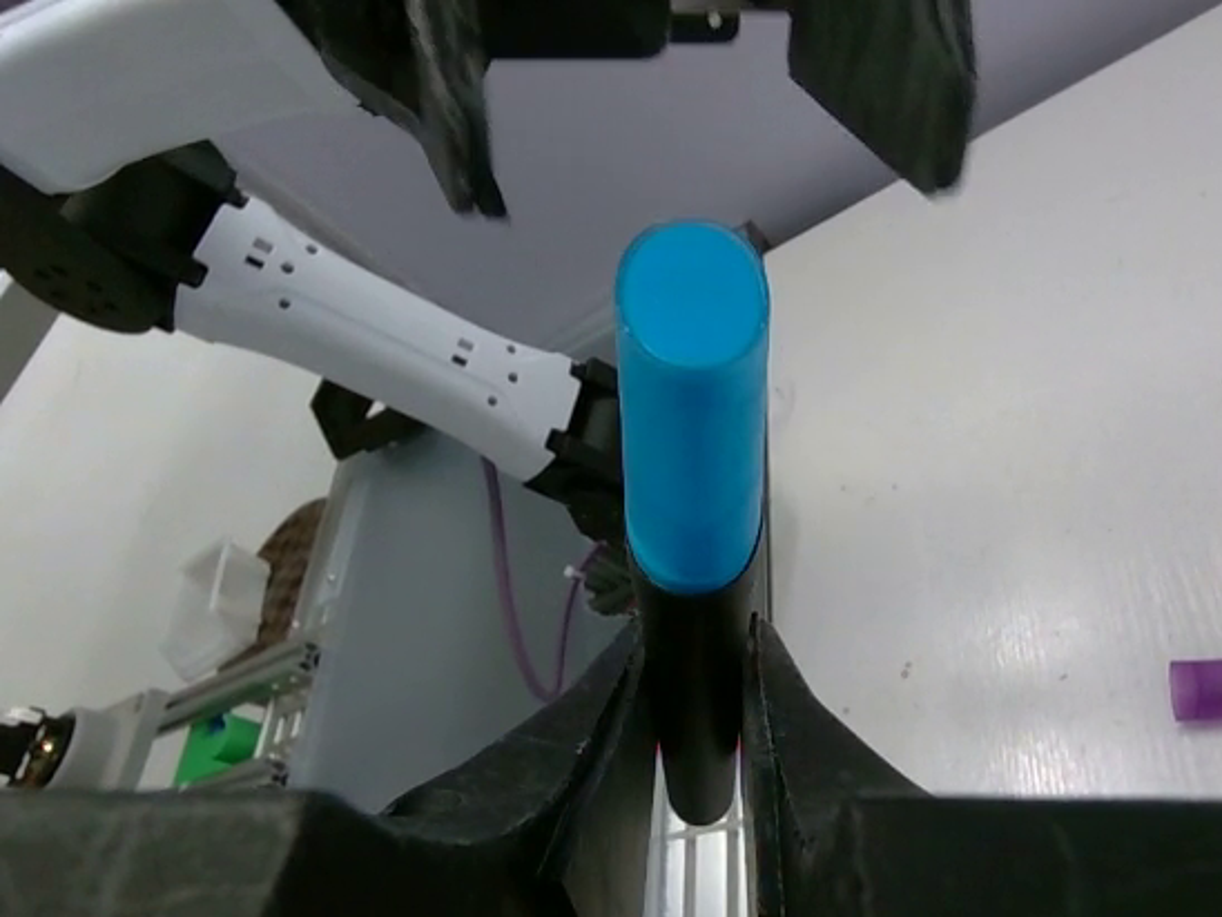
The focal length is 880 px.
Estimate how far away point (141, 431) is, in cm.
221.8
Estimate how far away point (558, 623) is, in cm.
66.3
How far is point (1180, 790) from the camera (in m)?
0.370
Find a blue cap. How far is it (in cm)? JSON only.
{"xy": [692, 288], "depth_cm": 8.2}
